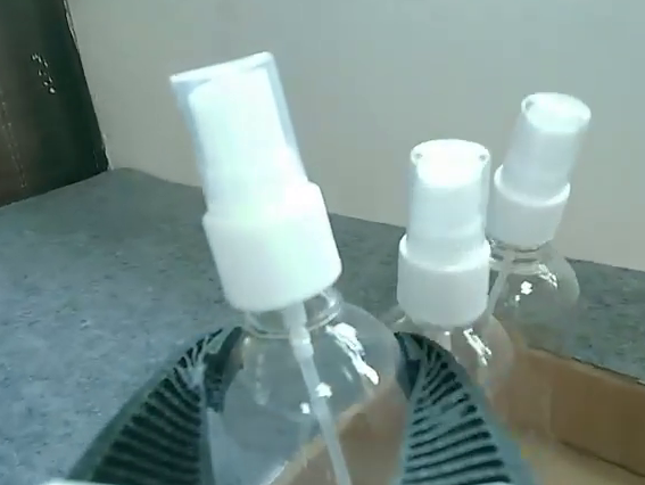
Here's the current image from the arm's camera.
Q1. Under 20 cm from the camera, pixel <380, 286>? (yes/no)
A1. No

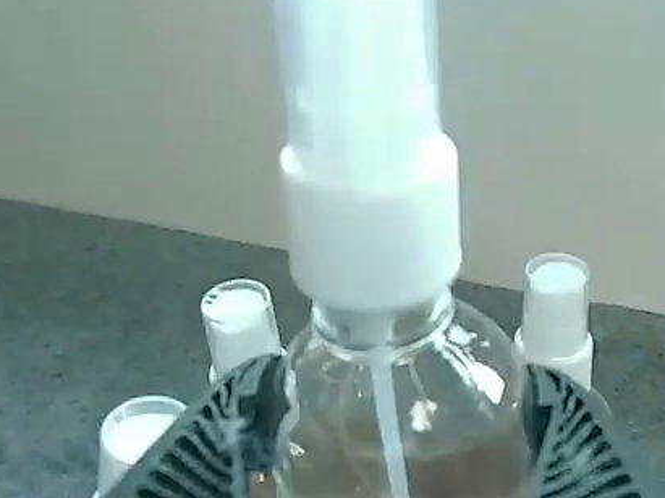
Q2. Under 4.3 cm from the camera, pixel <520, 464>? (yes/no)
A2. No

